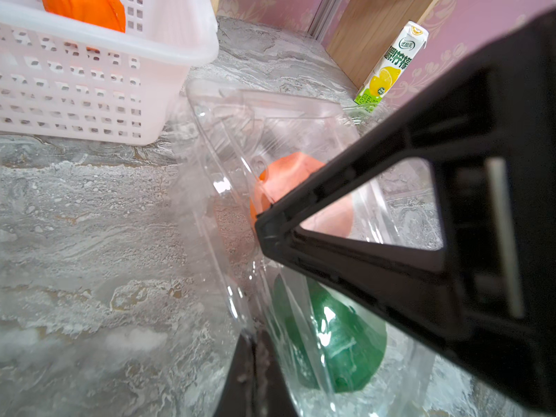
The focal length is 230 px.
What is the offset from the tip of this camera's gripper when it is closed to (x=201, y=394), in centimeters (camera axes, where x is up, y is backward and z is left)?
(-5.4, -4.1, 3.6)

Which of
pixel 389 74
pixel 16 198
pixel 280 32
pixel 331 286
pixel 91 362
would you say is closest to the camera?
pixel 331 286

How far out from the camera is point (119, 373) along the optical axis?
0.406 feet

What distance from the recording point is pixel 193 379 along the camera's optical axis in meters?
0.14

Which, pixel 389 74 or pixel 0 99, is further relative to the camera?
pixel 389 74

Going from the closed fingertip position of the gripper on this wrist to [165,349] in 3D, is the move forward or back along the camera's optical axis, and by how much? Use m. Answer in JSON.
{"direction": "forward", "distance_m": 0.044}

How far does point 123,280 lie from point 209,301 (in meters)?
0.06

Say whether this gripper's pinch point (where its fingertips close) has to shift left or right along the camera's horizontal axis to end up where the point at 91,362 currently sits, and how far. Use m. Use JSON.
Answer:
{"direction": "left", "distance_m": 0.094}

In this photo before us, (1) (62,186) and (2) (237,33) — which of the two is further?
(2) (237,33)

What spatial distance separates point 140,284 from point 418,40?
54.1 centimetres

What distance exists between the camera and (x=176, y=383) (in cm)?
13.3

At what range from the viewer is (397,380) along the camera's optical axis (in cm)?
19.9

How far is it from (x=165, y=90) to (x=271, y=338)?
170 millimetres

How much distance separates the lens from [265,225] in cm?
8.5

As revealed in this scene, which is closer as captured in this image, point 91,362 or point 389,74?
point 91,362

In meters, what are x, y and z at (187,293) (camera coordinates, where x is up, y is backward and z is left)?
(-0.057, -0.163, 0.065)

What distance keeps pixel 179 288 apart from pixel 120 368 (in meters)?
0.05

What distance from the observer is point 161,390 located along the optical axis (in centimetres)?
12.9

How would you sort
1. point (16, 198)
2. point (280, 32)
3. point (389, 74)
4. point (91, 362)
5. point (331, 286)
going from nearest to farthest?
1. point (331, 286)
2. point (91, 362)
3. point (16, 198)
4. point (389, 74)
5. point (280, 32)

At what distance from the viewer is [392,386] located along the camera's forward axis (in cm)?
19.4

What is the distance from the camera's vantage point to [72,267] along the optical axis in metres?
0.14

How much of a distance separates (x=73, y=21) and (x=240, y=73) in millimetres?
301

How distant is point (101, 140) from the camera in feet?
0.62

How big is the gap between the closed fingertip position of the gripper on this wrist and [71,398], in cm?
10.6

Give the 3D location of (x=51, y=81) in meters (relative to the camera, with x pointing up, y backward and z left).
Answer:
(0.076, -0.135, 0.145)

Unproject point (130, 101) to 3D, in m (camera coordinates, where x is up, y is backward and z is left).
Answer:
(0.075, -0.164, 0.110)

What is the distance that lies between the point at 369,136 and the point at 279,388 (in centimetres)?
6.5
